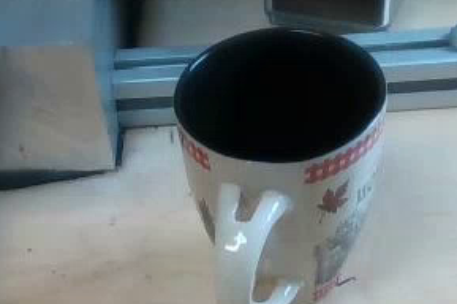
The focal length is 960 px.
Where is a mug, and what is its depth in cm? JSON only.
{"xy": [347, 219], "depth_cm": 38.4}
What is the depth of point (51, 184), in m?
0.50
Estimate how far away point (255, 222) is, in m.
0.35
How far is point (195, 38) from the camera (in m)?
0.57
